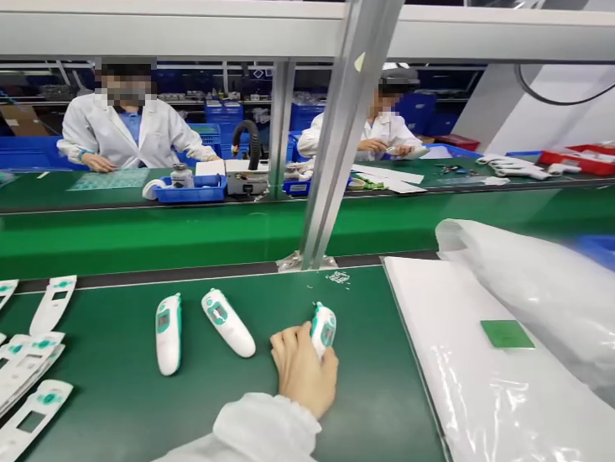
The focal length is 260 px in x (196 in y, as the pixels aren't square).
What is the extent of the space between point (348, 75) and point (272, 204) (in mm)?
603

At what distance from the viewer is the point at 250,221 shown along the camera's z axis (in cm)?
91.0

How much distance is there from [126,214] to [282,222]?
598 millimetres

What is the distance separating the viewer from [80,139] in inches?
37.25

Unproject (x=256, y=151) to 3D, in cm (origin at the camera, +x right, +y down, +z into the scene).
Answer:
(-15.1, -31.5, 75.0)

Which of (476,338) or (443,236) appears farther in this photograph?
(443,236)

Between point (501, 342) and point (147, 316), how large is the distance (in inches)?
21.31

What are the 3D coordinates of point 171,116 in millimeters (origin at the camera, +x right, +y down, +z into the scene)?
(-600, -680, 1039)

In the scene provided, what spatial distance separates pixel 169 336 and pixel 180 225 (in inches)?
26.30

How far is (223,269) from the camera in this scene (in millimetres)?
566

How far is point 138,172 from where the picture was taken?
933 mm

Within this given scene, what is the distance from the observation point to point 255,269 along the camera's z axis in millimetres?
558

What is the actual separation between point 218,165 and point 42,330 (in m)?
0.76

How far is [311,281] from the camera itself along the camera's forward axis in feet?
1.74

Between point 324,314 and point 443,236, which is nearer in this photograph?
point 324,314

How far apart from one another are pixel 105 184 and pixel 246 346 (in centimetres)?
88.9

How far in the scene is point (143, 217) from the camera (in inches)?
35.60

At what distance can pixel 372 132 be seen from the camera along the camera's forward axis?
126.5cm

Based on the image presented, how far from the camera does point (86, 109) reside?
0.84 metres

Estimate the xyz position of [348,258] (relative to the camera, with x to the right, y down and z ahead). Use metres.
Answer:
(0.081, 0.076, 0.590)
